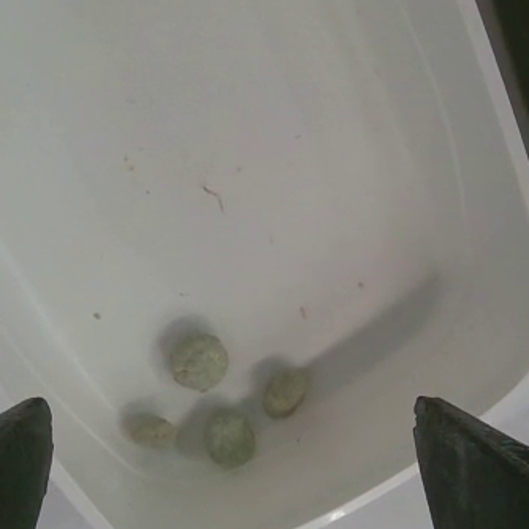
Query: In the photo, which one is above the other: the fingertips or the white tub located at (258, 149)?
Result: the white tub located at (258, 149)
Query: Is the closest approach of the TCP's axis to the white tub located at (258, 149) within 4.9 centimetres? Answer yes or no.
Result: no
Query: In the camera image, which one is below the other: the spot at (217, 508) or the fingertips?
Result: the spot at (217, 508)
